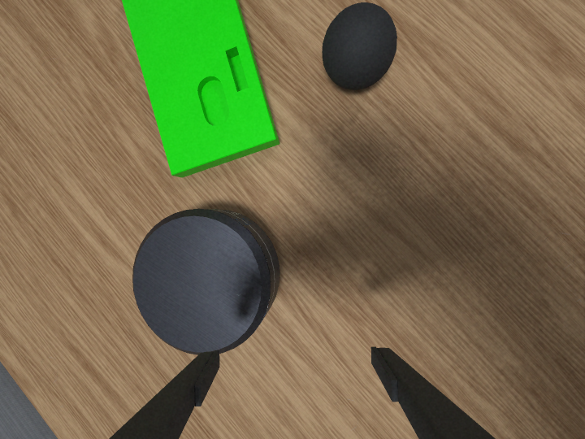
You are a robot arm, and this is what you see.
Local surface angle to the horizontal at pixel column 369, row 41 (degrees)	24°
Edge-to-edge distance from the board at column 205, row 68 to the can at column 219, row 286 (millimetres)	28 mm
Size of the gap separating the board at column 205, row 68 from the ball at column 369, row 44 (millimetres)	39 mm
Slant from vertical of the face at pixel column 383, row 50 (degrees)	41°
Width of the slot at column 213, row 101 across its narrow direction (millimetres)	17 mm
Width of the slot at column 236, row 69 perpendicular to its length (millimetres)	8 mm
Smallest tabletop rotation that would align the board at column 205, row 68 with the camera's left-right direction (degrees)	74°
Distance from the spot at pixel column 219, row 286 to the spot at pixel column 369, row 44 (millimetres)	145 mm
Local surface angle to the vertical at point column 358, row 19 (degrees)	81°
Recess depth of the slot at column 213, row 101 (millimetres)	5 mm
